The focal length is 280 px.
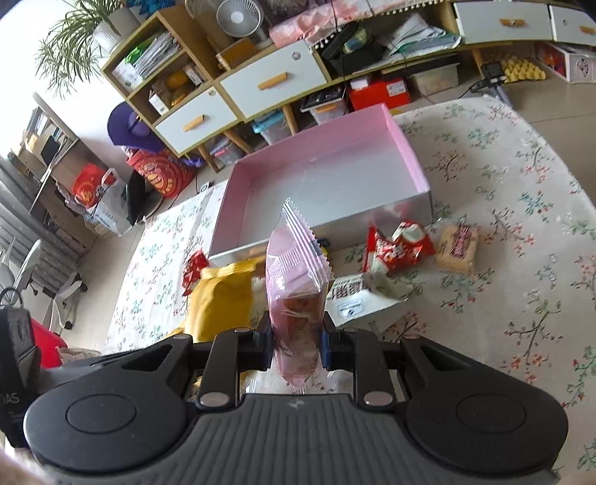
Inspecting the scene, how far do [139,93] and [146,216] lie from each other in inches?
30.48

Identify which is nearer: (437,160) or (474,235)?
(474,235)

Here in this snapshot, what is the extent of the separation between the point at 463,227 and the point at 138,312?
499mm

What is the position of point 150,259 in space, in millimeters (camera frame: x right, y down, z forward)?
(-294, 11, 509)

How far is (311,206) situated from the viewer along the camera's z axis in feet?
1.158

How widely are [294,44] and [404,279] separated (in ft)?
3.044

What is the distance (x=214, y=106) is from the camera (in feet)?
3.256

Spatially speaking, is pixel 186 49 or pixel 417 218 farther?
pixel 186 49

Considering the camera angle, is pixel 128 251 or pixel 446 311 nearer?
pixel 446 311

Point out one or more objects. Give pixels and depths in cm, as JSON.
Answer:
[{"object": "beige biscuit pack", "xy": [457, 244], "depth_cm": 20.9}, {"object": "pink packet", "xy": [296, 284], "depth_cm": 10.4}]

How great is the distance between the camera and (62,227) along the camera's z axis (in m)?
1.743

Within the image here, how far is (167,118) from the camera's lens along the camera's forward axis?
3.349 ft

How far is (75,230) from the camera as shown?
5.969 ft

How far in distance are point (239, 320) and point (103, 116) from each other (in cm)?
174.8

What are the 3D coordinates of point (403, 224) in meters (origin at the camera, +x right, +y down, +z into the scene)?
(0.101, -0.028, 0.244)

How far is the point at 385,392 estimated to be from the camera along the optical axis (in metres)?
0.059

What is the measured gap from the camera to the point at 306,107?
1.001 m

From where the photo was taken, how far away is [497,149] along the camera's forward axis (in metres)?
0.258
